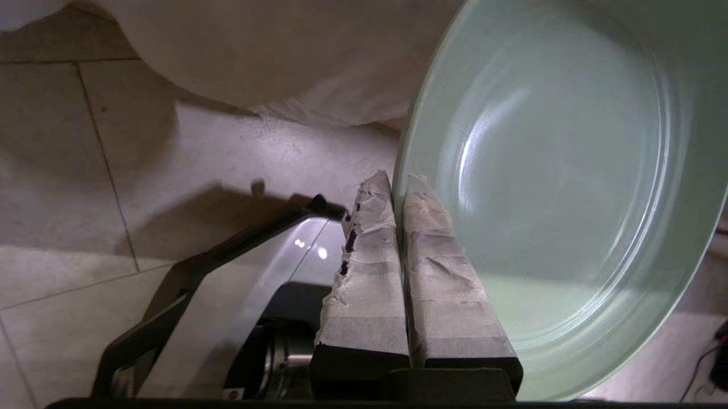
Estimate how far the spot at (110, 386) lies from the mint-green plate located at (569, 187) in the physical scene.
51.7 centimetres

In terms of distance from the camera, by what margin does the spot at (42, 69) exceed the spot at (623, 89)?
30.5 centimetres

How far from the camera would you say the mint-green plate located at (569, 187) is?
18.7 centimetres

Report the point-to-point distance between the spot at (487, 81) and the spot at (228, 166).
56.8 centimetres

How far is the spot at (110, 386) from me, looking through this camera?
42.7 centimetres

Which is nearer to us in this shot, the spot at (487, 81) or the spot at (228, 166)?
the spot at (487, 81)

